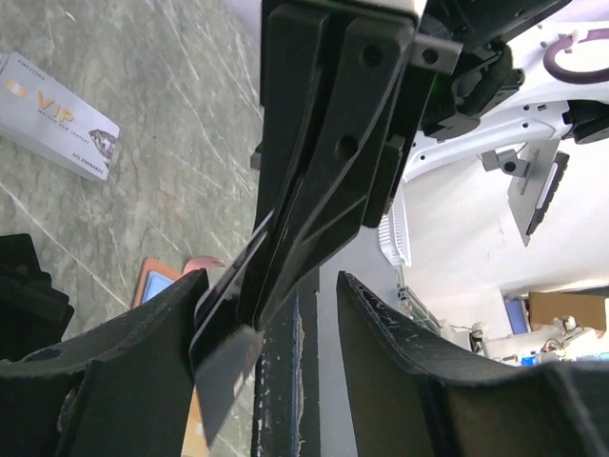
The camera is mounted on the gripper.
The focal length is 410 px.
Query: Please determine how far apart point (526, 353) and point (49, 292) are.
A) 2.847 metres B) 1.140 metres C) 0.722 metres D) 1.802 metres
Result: B
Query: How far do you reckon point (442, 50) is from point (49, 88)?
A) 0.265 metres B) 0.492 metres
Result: A
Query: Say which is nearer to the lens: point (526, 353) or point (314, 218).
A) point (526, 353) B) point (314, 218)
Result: B
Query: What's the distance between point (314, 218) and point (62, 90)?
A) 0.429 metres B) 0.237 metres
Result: B
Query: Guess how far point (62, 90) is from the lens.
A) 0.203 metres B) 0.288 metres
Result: B
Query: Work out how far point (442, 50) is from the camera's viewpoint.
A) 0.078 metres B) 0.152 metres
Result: B
